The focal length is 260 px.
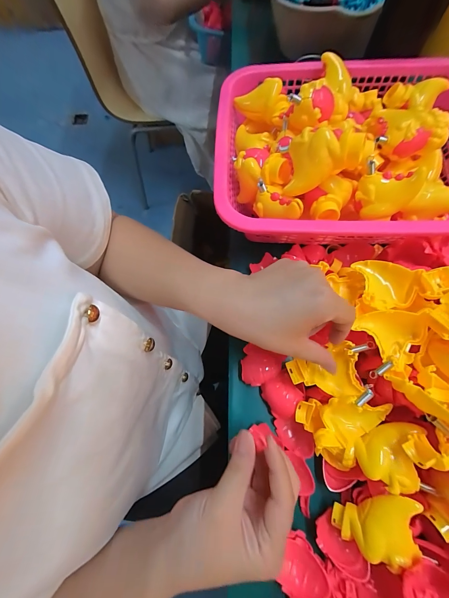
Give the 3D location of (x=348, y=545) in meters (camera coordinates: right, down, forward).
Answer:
(0.115, 0.228, 0.239)

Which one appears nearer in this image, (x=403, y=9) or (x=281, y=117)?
(x=281, y=117)

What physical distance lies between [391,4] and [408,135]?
0.738 ft

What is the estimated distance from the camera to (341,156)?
0.24 m

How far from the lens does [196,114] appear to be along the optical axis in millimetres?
837

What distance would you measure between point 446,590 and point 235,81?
1.832ft

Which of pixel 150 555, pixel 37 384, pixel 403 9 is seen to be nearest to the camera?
pixel 37 384

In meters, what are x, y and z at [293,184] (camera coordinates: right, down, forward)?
(0.072, -0.120, 0.268)

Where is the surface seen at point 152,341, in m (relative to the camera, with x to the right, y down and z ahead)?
(-0.070, 0.042, 0.250)

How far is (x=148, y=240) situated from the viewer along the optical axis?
0.30 m

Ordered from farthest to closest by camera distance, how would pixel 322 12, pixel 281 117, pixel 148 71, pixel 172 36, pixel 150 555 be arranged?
pixel 148 71 > pixel 172 36 > pixel 322 12 > pixel 281 117 > pixel 150 555

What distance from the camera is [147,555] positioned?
199 mm

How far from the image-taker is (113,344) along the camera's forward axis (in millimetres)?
199

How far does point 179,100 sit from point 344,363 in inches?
36.85

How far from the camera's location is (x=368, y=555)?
213 millimetres

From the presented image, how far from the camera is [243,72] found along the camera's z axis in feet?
1.14

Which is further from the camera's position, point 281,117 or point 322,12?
point 322,12

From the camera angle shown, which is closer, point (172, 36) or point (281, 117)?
point (281, 117)

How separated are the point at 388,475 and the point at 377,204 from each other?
25.2cm

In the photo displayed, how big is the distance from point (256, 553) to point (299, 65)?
1.697ft

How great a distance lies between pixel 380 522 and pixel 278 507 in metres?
0.10

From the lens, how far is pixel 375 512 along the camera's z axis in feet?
0.72

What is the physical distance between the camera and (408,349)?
0.23 metres
